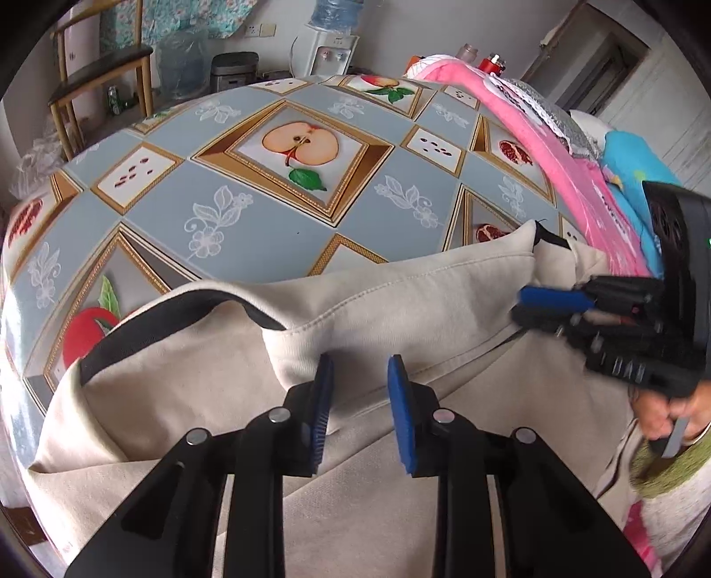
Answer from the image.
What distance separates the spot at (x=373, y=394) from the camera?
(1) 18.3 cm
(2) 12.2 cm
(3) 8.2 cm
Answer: 2
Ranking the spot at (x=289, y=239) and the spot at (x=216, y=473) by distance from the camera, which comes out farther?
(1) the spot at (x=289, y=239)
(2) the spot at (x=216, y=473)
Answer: 1
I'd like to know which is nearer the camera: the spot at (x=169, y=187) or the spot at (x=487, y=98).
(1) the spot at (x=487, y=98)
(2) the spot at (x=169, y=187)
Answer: 2
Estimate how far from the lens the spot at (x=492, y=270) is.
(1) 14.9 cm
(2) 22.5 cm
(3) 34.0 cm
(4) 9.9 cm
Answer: 1
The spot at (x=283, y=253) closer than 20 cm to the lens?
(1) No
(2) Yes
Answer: 2
